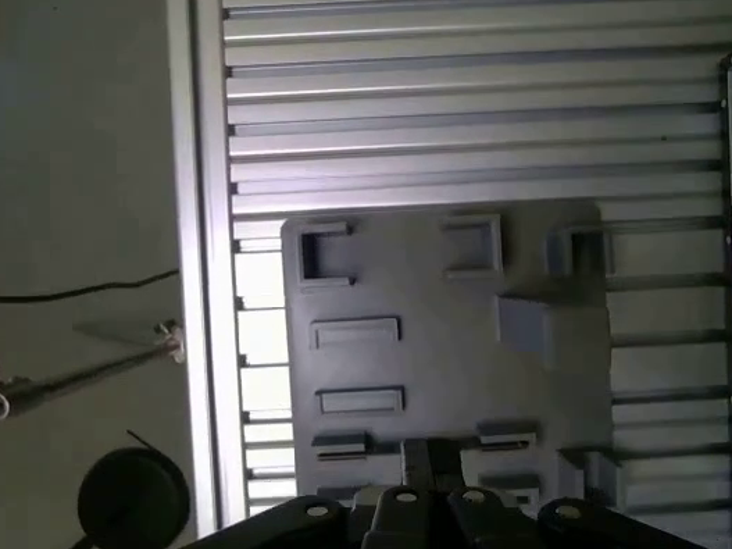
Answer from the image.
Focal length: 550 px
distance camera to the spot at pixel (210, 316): 38.4 cm.
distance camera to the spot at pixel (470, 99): 37.5 cm.
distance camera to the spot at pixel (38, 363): 120.2 cm.
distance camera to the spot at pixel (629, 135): 37.1 cm.
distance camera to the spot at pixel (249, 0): 38.2 cm.
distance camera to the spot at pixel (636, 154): 37.1 cm.
